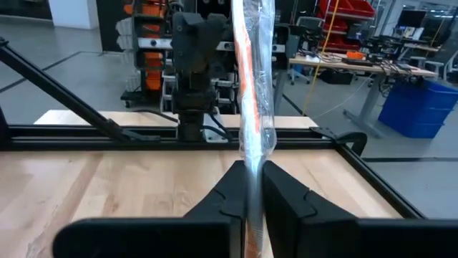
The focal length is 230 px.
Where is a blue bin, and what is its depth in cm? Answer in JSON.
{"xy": [418, 106], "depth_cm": 254.5}
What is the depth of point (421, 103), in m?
2.518
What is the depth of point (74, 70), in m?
3.159
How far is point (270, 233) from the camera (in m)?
0.085
